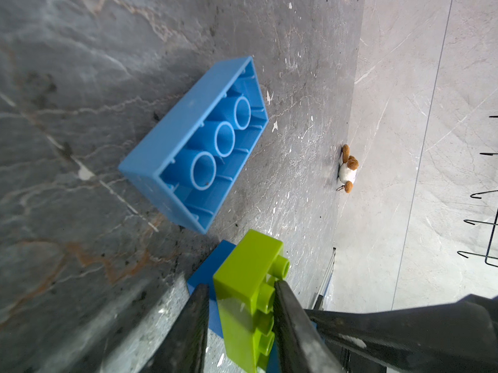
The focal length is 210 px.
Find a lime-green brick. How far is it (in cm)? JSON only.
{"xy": [254, 266], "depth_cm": 9.1}
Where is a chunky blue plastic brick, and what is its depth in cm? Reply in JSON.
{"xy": [184, 166], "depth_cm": 6.8}
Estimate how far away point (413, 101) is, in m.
0.544
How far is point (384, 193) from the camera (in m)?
0.608
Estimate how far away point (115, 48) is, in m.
0.065
